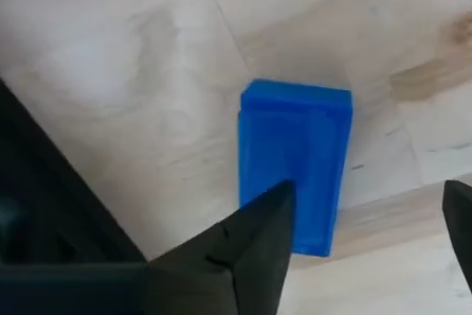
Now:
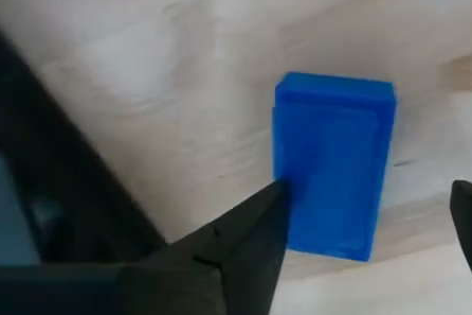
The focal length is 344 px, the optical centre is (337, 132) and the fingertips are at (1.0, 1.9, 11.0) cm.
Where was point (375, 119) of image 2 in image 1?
[334, 125]
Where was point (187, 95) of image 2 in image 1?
[151, 101]
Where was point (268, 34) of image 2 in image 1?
[227, 43]
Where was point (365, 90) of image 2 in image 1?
[326, 97]
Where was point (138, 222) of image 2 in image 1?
[103, 221]
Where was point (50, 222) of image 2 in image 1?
[10, 221]
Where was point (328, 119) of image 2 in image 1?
[292, 124]
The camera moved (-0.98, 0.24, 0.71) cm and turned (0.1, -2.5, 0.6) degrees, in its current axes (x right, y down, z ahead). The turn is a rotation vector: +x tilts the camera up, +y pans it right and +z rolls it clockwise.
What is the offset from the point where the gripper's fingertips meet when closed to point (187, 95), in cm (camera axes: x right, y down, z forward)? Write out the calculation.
Same point in image 1: (151, 101)
Lens distortion: small, but there's too little parallax to triangulate reliably
Estimated depth: about 11.6 cm
Right of the camera = (x - centre x) * depth / focal length = (187 - 337) * 11.6 / 344 = -5.1 cm
Down from the camera = (y - centre y) * depth / focal length = (95 - 132) * 11.6 / 344 = -1.2 cm
Offset = (right, down, depth) - fingertips = (-5.1, -1.2, 11.6) - (1.0, 1.9, 11.0) = (-6.1, -3.1, 0.6) cm
Between the fingers? no
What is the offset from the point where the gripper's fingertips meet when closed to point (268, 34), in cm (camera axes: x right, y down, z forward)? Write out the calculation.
Same point in image 1: (227, 43)
Lens distortion: small
Without the rotation = (227, 43) rotated by (-0.1, 2.5, -0.6) degrees = (242, 46)
Shift in x = 242 - 268 = -26 px
Pixels from centre = 242 - 337 = -95 px
Depth = (focal length * move right - pixels from centre * move ahead) / shift = (344 * (-0.98) - (-95) * 0.71) / (-26) = (-337.12 - (-67.45)) / (-26) = -269.67 / (-26) = 10.4 cm
Right of the camera = (x - centre x) * depth / focal length = (268 - 337) * 10.4 / 344 = -2.1 cm
Down from the camera = (y - centre y) * depth / focal length = (34 - 132) * 10.4 / 344 = -3.0 cm
Offset = (right, down, depth) - fingertips = (-2.1, -3.0, 10.4) - (1.0, 1.9, 11.0) = (-3.1, -4.9, -0.6) cm
Between the fingers? no
